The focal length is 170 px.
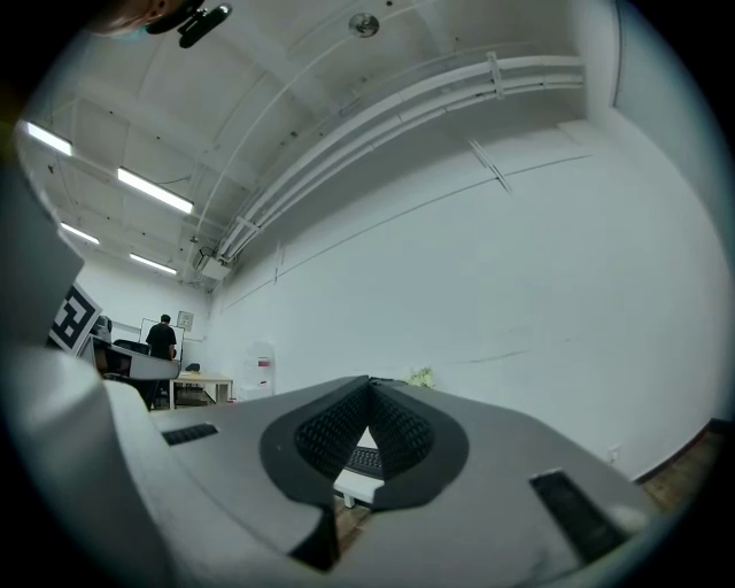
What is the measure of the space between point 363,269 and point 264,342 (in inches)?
55.28

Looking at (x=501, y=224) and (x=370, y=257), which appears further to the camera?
(x=370, y=257)

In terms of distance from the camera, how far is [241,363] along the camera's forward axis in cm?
216.3

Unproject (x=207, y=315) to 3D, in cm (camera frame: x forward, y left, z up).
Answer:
(448.1, 527.1, -81.8)

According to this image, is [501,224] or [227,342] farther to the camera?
[227,342]

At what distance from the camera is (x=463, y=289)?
35.71 inches

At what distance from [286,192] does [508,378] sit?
238.0 centimetres

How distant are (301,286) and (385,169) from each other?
150.4 cm

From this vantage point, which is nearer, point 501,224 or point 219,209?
point 501,224

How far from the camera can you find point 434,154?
1.294m

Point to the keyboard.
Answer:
(365, 462)

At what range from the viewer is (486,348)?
2.496ft

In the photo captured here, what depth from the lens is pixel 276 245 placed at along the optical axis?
2440 mm

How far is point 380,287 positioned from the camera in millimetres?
1214

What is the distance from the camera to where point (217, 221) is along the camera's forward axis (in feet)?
9.472

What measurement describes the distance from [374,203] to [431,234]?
68.3cm

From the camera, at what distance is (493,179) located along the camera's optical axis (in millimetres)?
945

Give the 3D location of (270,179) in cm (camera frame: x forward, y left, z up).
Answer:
(179.1, 121.6, 138.8)
